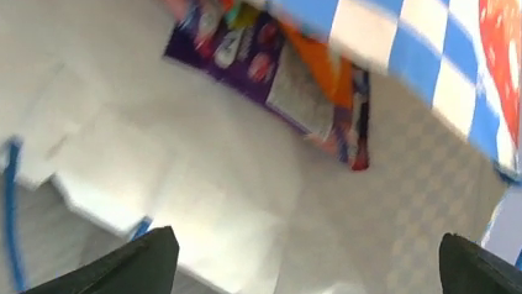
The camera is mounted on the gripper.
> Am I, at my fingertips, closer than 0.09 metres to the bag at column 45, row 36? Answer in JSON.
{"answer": false}
